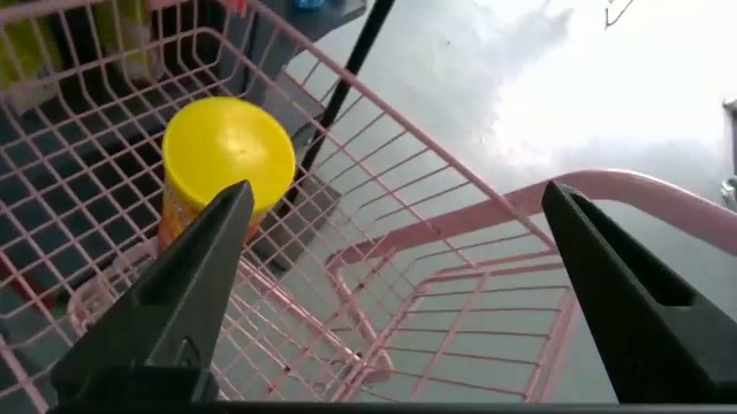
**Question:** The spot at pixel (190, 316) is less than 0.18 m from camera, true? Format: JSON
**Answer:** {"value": true}

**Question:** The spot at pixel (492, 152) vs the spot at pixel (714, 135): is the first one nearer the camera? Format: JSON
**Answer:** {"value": true}

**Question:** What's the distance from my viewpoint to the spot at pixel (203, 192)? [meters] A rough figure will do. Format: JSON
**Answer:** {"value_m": 0.20}

